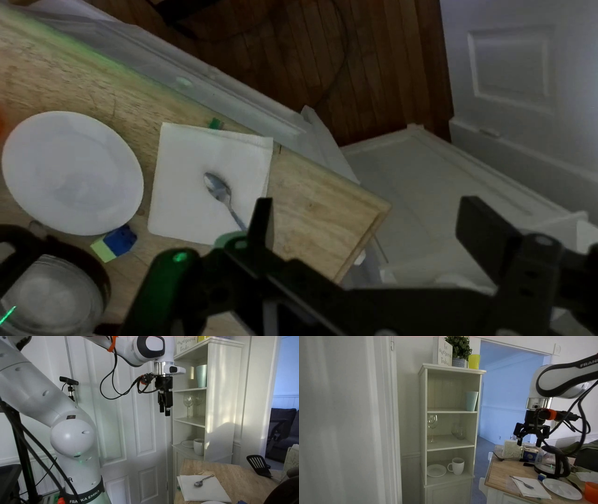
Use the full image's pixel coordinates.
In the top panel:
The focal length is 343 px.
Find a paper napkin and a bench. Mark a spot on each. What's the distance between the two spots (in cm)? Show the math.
Paper napkin: at (186, 181), depth ≈ 46.9 cm
Bench: at (317, 201), depth ≈ 49.8 cm
Offset in the image plane ≈ 18.3 cm
Depth offset = 49.8 - 46.9 = 2.9 cm
Distance = √(offset in the image plane² + depth offset²) = √(18.3² + 2.9²) = 18.5 cm
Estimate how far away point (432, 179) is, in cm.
94.1
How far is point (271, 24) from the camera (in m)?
1.333
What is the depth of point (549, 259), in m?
0.105
